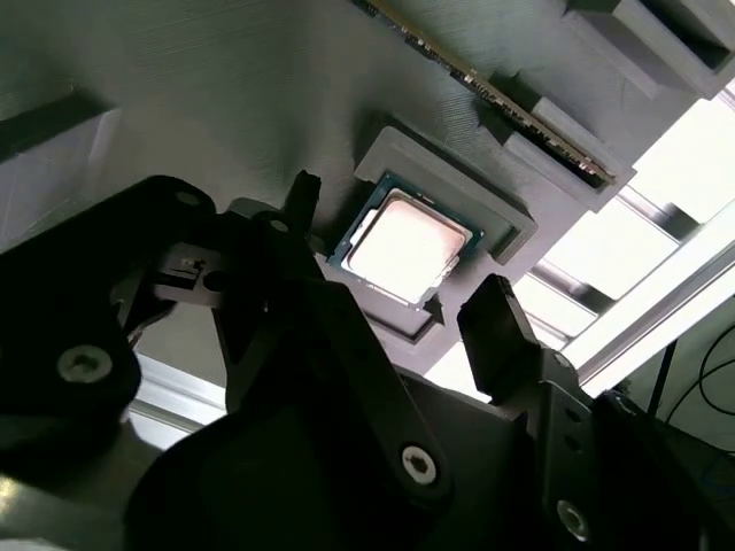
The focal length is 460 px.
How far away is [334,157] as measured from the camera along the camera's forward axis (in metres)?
0.141

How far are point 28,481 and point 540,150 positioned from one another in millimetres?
119

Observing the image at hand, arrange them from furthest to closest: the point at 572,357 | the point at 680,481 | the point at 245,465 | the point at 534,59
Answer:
the point at 572,357, the point at 534,59, the point at 680,481, the point at 245,465

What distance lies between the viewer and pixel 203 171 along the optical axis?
0.473 ft

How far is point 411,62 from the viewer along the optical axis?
0.126m

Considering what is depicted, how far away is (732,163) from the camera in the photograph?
0.489 ft

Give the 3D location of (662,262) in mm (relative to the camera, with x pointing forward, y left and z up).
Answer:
(170, -112, 4)

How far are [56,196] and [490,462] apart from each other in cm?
13.5

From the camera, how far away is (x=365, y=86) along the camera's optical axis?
13.0cm

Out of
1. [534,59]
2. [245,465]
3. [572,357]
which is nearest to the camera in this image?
[245,465]

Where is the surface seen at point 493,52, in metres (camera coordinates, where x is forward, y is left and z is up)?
(0.125, -0.035, 0.061)

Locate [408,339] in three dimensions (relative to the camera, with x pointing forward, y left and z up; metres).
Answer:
(0.167, -0.015, -0.024)

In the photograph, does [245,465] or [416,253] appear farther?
[416,253]

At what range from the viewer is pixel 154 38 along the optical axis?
0.123 m

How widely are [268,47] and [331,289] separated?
0.075 m

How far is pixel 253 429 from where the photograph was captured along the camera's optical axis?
2.57 inches

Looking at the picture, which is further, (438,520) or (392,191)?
(392,191)

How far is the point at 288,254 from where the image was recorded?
0.105 m

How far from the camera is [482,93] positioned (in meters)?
0.117

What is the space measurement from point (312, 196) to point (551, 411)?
0.277 ft

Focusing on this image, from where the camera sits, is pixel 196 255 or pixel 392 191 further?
pixel 392 191

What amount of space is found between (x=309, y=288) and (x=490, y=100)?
0.070m

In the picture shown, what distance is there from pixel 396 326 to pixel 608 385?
110mm
